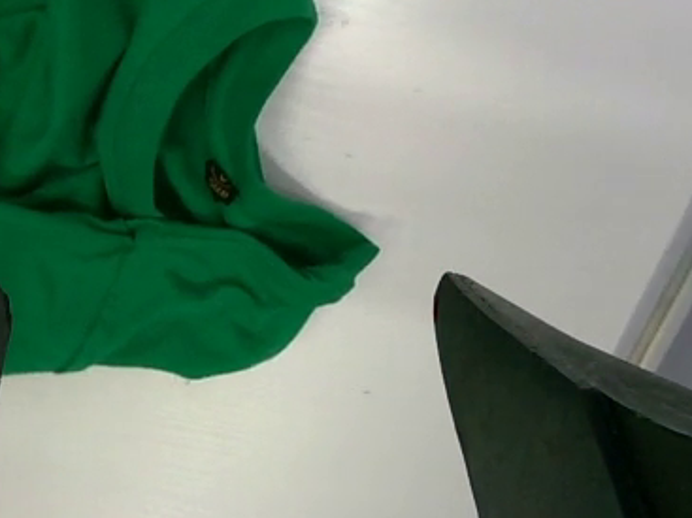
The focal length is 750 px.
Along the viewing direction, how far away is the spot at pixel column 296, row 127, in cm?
30.5 centimetres

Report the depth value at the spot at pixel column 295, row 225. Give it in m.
0.312 metres

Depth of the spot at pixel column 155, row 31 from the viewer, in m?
0.269 metres

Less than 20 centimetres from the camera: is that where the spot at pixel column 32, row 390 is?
no

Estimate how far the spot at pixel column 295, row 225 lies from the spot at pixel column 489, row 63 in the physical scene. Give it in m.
0.103 metres

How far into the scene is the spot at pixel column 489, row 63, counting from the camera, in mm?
308 millimetres

